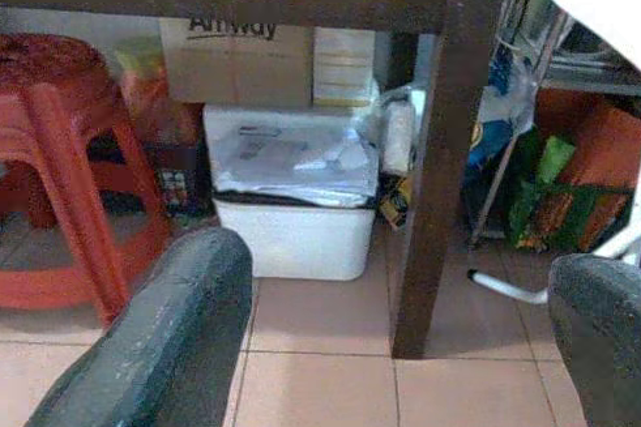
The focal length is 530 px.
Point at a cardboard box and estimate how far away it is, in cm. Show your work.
Location: (222, 62)
Edge pixels: (166, 61), (311, 64)
Size in pixels = √((311 - 166)² + (64 - 61)²) = 145 px
Actual size ≈ 29.5 cm
Depth = focal length · actual size / size in pixels = 530 · 29.5 / 145 = 107.8 cm
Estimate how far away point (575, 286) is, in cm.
9.4
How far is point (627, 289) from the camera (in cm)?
8.0
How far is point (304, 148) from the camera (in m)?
1.077
